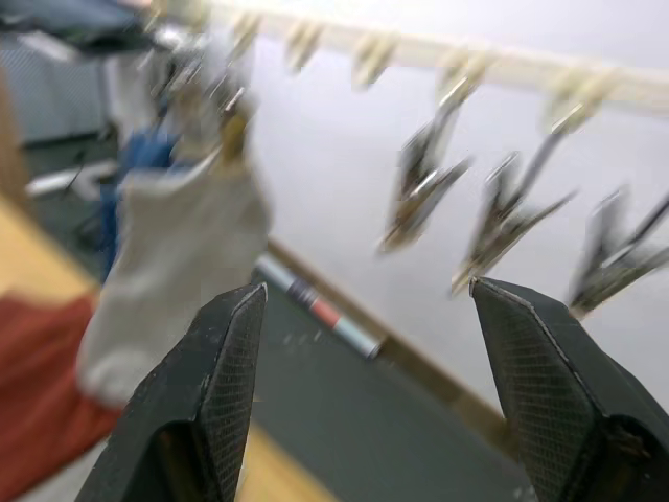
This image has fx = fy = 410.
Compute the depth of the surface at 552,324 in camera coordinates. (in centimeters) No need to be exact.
7 cm.
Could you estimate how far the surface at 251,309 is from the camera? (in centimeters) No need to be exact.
9 cm.
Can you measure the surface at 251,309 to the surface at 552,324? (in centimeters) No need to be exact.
6 cm.
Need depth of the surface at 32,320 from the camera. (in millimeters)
329 mm.
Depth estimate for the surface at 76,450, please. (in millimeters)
268 mm.
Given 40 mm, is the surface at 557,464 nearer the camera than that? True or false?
False.
